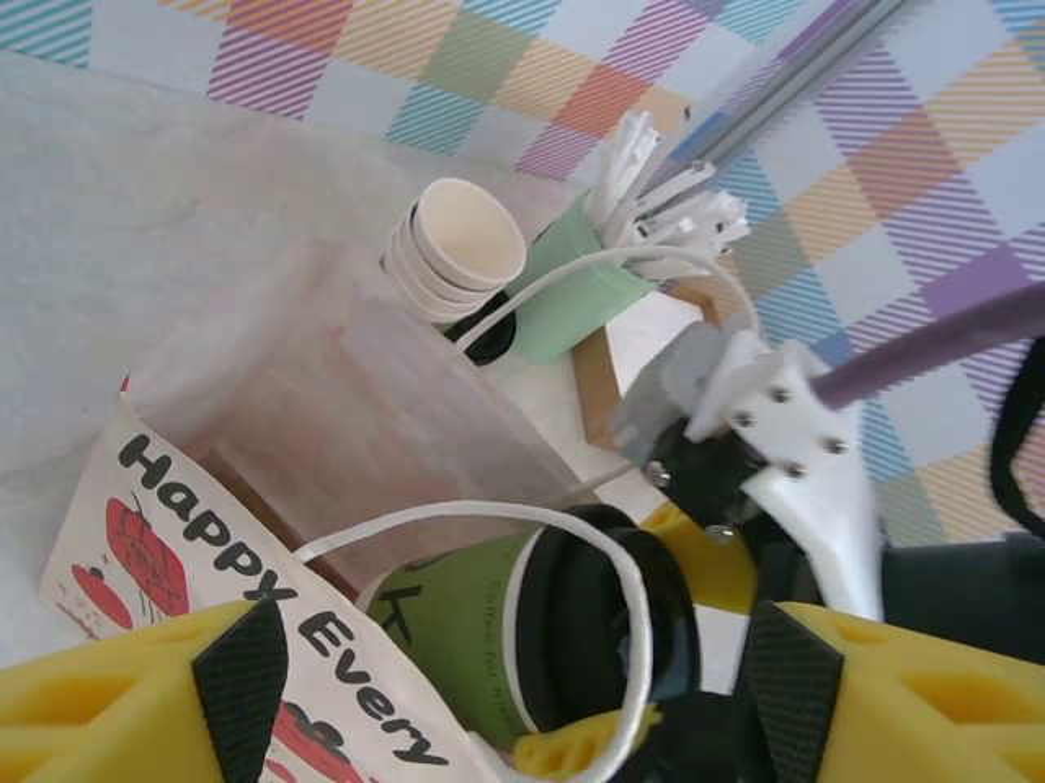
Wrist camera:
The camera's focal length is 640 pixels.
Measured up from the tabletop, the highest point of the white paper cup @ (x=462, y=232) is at 15.7 cm.
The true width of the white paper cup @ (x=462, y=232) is 8.5 cm.
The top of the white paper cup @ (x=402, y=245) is 13.7 cm above the tabletop.
